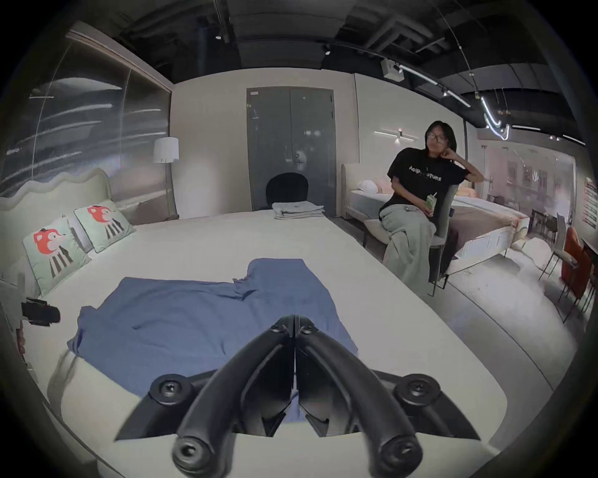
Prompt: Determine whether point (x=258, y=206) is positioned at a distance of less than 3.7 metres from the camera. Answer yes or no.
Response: Yes

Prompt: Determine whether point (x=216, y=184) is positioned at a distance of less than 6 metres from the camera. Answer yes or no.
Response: Yes

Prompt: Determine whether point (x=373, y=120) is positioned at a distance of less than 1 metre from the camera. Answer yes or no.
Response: No

